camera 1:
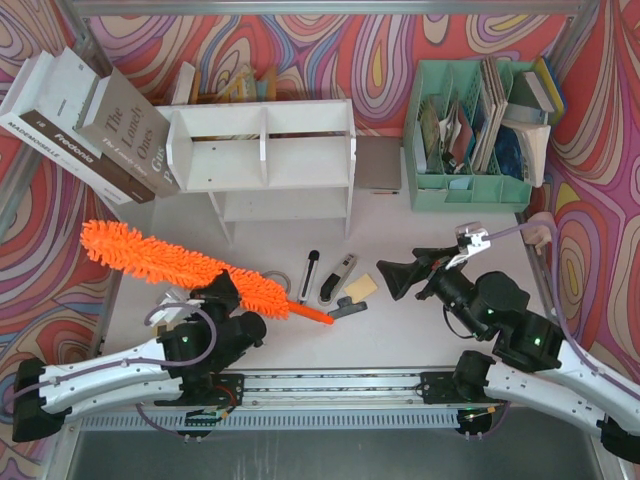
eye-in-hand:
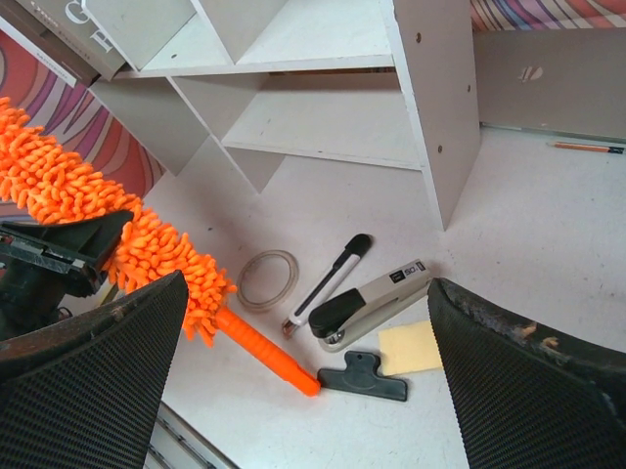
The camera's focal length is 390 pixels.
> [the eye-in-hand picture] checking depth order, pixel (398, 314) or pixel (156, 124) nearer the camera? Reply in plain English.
Pretty sure it's pixel (398, 314).
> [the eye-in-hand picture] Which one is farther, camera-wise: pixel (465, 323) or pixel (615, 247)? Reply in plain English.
Pixel (615, 247) is more distant.
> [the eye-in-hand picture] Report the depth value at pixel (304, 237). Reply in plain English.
I'd say 567 millimeters.
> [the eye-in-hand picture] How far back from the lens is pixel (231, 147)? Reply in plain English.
That's 569 millimeters.
